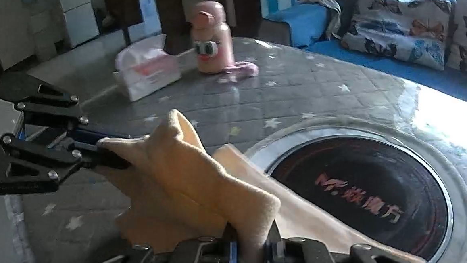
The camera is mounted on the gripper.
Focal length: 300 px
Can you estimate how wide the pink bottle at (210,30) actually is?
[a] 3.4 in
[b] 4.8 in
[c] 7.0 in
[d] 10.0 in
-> [a] 3.4 in
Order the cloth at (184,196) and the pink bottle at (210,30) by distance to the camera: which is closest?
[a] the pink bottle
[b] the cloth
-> [b] the cloth
